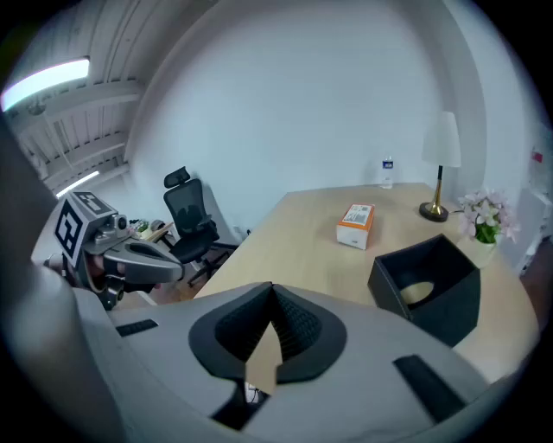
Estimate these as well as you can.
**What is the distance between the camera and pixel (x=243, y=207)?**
1256 mm

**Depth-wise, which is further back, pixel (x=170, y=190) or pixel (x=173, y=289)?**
pixel (x=173, y=289)

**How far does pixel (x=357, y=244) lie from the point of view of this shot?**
347 mm

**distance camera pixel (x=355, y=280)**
266 mm

